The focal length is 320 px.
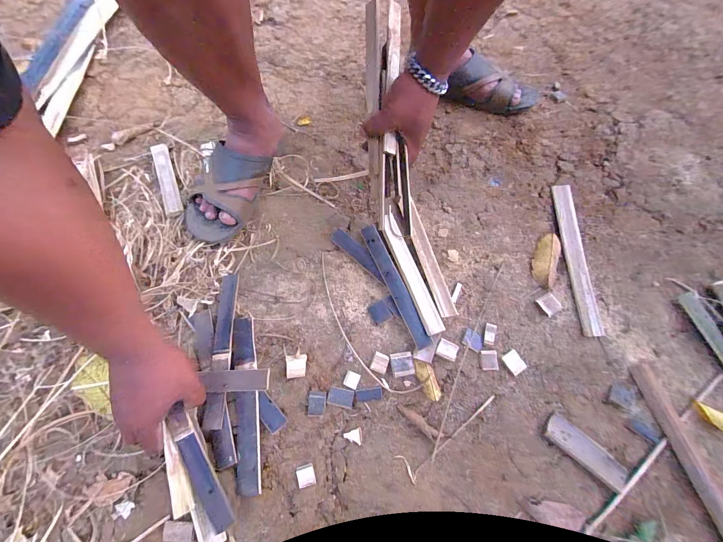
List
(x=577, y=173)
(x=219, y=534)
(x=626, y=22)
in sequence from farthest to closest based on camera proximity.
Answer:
(x=626, y=22) > (x=577, y=173) > (x=219, y=534)

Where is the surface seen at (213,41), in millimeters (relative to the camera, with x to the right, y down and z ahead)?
(-172, -266, 368)

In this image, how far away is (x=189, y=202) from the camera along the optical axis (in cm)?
54.1

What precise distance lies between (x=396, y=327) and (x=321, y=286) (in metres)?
0.132

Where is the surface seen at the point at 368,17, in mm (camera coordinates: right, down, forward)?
(9, -338, 423)

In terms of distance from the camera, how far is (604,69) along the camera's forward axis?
72.8 centimetres

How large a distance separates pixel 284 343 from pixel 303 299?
7.1 centimetres

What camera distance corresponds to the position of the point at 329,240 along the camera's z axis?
0.536m

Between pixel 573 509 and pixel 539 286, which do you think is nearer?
pixel 573 509

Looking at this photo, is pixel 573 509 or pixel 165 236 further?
pixel 165 236

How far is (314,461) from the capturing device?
0.413 m

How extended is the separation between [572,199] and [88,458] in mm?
832

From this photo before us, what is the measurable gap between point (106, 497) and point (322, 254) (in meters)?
0.421

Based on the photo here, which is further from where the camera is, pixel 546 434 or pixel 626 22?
pixel 626 22

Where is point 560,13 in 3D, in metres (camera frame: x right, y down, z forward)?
(0.512, -0.663, 0.820)

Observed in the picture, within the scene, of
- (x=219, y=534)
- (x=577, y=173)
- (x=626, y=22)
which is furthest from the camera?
(x=626, y=22)

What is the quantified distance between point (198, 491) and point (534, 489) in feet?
1.333

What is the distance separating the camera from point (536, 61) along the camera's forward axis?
2.448 feet

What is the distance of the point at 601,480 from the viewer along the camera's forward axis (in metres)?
0.404

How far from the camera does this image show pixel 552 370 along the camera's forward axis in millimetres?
461

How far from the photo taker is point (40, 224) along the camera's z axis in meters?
0.220

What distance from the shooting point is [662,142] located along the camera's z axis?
62.4 centimetres

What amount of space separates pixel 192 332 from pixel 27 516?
27.6 cm
